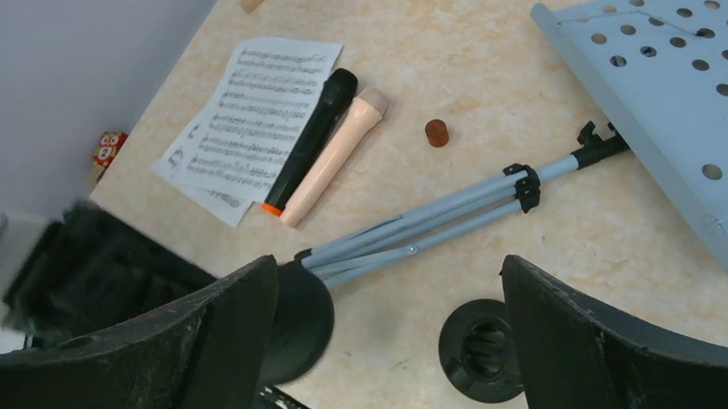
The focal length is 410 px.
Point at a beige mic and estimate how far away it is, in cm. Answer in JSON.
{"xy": [368, 106], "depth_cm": 57.8}
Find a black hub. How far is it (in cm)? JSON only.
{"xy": [476, 346], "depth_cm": 46.2}
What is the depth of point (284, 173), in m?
0.590
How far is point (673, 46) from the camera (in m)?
0.511
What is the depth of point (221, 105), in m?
0.704
